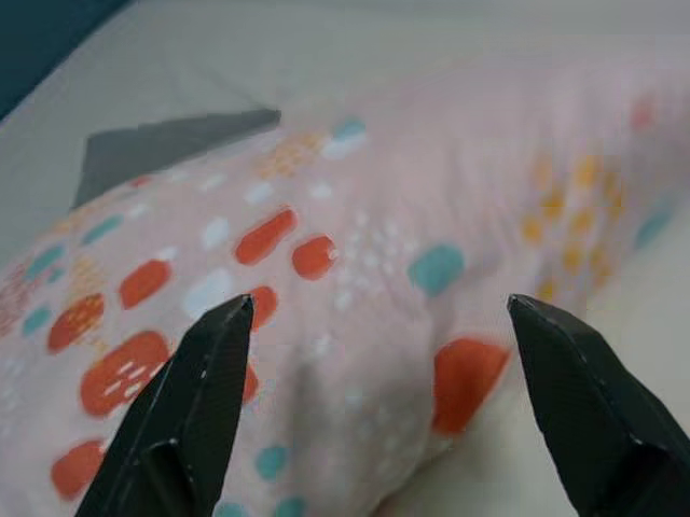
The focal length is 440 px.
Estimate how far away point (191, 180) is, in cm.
29.2
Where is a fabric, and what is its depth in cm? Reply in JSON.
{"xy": [382, 231], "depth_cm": 22.9}
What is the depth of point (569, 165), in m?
0.262
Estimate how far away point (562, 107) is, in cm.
28.3
